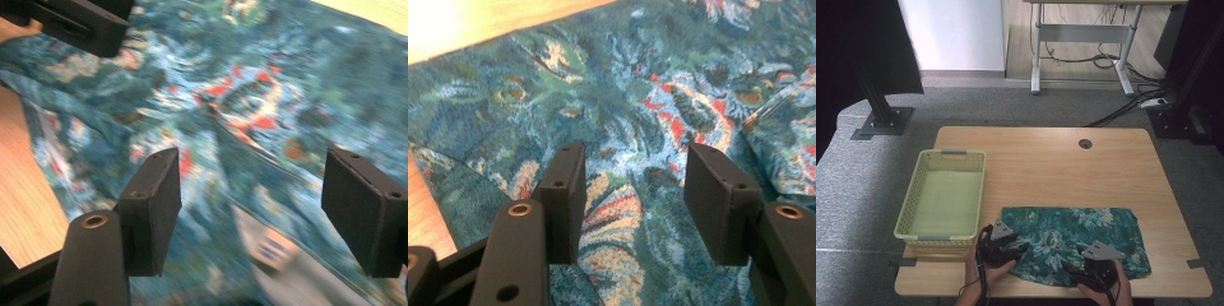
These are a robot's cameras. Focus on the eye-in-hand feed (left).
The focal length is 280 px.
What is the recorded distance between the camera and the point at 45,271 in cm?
6.5

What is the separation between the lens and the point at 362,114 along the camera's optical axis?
154 millimetres

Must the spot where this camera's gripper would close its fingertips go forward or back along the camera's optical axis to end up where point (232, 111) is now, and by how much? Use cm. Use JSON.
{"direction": "forward", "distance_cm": 5.3}

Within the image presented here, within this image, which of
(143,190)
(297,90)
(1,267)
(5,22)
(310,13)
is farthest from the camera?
(5,22)

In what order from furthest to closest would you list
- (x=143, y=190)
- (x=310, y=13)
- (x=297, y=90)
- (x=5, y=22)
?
1. (x=5, y=22)
2. (x=310, y=13)
3. (x=297, y=90)
4. (x=143, y=190)

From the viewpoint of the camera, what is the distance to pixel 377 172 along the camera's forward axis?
7.2 cm

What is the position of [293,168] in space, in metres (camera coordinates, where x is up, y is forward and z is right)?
(-0.008, 0.140, 0.047)

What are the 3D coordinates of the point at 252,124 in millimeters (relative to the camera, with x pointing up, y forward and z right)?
(17, 159, 29)

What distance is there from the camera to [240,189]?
137 millimetres

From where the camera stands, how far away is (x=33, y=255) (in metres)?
0.138

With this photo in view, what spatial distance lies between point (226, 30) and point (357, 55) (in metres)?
0.093

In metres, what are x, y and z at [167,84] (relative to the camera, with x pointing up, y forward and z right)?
(0.045, 0.185, -0.023)

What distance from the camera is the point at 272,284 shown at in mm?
110

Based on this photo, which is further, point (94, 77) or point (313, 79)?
point (94, 77)

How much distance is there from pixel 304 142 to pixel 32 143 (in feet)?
0.528

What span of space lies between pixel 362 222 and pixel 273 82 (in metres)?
0.124

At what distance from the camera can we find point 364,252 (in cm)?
6.7

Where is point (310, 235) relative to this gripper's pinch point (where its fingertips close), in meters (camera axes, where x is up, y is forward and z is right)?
(-0.029, 0.004, 0.027)

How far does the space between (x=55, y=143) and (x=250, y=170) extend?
11.8cm

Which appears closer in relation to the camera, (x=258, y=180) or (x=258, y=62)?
(x=258, y=180)

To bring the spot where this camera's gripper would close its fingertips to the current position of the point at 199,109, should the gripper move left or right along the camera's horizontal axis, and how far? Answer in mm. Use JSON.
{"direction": "left", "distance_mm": 21}

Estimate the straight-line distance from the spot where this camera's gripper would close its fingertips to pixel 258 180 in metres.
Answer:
0.030

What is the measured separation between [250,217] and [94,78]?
0.468 ft

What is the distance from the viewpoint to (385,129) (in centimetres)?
14.7

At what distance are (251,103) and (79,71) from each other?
123 mm

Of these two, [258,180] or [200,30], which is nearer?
[258,180]

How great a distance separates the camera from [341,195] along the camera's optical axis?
7.8 cm
